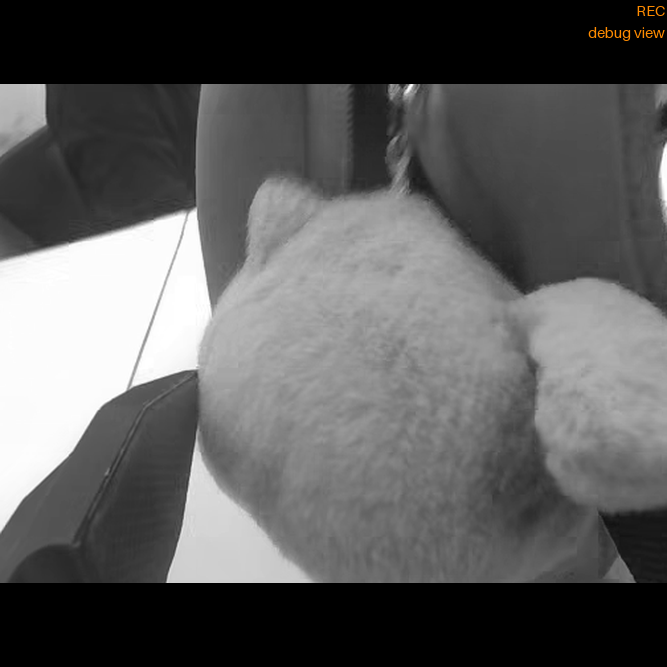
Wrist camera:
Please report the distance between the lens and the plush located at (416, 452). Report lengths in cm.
about 6.5 cm
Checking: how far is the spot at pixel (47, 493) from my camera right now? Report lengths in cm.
about 6.2 cm
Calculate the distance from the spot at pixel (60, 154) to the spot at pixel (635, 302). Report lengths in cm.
about 93.0 cm
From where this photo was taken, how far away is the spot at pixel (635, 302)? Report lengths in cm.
about 6.6 cm
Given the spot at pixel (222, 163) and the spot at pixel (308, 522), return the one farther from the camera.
the spot at pixel (222, 163)
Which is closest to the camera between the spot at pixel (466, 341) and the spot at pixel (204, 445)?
the spot at pixel (466, 341)
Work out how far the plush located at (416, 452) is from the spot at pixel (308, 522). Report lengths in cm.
about 1.9 cm
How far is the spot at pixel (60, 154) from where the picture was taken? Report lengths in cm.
about 81.8 cm
